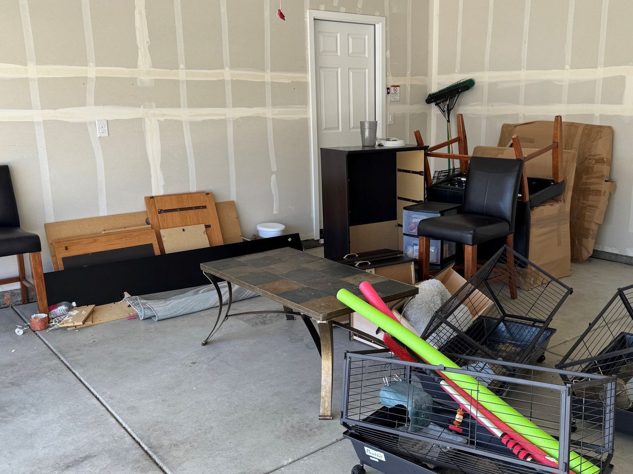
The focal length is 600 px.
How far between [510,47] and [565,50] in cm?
57

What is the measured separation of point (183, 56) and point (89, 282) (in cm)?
192

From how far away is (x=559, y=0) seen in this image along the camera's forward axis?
514cm

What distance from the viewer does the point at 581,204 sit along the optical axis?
16.4ft

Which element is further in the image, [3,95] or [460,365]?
[3,95]

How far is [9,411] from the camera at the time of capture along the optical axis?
115 inches

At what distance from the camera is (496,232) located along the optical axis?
3.89 metres

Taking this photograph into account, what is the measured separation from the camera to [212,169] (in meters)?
5.13

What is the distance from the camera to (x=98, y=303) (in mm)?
4291

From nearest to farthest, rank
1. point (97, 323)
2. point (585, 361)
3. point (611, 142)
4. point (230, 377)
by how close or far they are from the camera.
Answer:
point (585, 361) → point (230, 377) → point (97, 323) → point (611, 142)

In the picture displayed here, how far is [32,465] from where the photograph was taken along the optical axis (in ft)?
8.10

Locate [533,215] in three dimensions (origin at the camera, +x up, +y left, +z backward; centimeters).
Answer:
(16, -160, -433)

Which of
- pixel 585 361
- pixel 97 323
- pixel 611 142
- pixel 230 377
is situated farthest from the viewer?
pixel 611 142

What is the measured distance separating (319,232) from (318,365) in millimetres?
2637

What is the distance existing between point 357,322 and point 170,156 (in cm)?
238

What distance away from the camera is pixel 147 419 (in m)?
2.77

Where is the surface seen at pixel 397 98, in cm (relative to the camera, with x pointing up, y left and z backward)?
(143, -84, -618)

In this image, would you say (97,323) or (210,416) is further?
(97,323)

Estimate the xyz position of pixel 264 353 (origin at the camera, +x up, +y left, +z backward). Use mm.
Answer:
(-663, 292, -3440)

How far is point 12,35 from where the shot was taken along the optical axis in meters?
4.24

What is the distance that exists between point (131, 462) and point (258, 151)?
333 centimetres

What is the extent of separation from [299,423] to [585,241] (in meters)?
3.40

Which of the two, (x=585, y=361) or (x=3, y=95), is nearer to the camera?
(x=585, y=361)
